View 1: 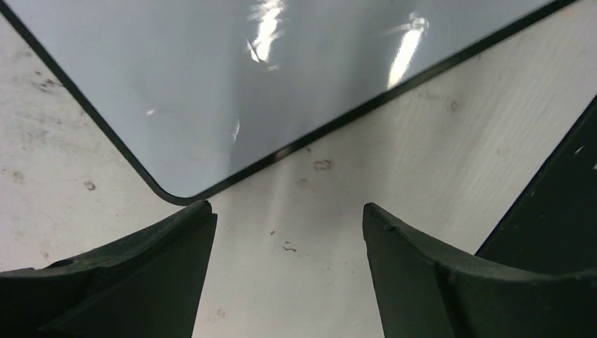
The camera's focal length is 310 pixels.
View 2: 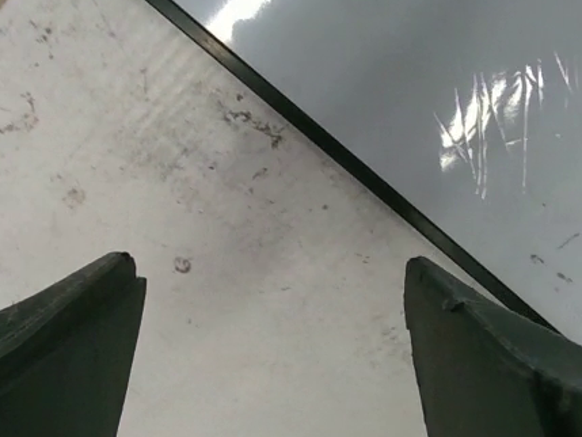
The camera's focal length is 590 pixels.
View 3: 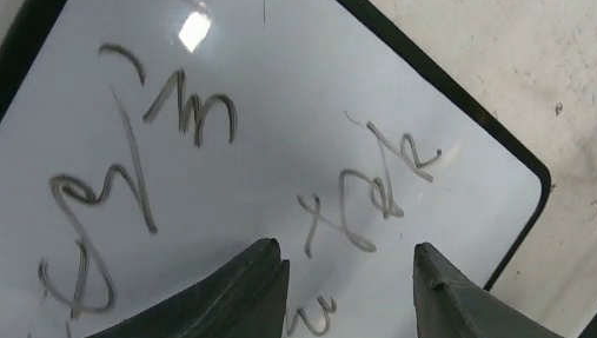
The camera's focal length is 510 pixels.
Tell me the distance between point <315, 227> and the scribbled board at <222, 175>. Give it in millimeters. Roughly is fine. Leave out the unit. 39
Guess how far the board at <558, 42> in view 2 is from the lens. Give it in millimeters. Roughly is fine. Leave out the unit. 177
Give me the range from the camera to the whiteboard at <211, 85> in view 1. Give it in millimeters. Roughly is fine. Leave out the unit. 154
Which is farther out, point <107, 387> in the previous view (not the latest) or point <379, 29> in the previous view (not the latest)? point <379, 29> in the previous view (not the latest)
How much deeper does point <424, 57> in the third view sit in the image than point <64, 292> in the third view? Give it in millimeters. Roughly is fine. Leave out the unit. 23
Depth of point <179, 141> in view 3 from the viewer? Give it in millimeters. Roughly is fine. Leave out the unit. 135
